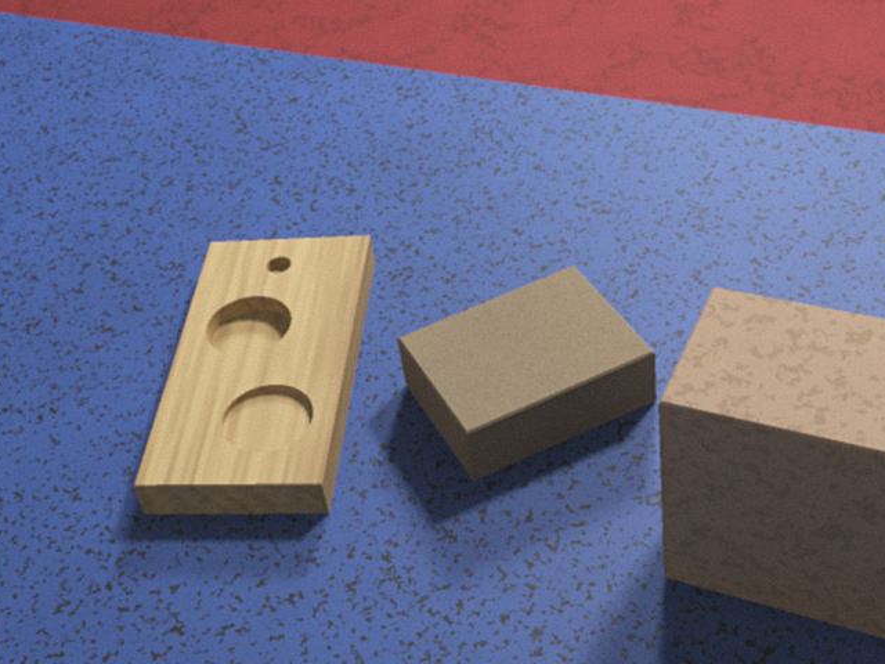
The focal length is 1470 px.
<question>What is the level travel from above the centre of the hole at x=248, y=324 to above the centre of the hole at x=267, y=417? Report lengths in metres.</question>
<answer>0.054</answer>
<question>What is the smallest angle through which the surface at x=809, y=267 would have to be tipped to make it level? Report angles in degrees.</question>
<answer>0</answer>
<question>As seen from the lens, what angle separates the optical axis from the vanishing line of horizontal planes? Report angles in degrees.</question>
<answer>42</answer>
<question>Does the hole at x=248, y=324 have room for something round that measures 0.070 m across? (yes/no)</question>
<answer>No</answer>
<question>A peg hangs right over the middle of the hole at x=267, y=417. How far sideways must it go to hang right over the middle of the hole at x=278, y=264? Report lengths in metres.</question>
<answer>0.089</answer>
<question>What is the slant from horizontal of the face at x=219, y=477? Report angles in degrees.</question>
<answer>2</answer>
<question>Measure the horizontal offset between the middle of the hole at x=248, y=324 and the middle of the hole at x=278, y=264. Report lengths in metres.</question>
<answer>0.037</answer>
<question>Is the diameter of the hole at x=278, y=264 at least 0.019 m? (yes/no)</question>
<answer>No</answer>
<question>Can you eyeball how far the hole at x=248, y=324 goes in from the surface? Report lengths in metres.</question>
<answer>0.008</answer>
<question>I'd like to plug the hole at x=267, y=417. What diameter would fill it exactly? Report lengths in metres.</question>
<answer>0.035</answer>
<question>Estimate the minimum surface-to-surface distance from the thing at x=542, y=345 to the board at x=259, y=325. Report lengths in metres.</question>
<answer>0.021</answer>
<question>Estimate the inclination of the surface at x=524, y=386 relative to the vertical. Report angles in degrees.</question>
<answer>90</answer>
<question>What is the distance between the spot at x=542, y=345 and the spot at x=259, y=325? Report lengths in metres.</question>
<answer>0.123</answer>
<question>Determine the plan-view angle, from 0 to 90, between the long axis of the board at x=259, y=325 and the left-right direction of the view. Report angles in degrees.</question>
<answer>85</answer>
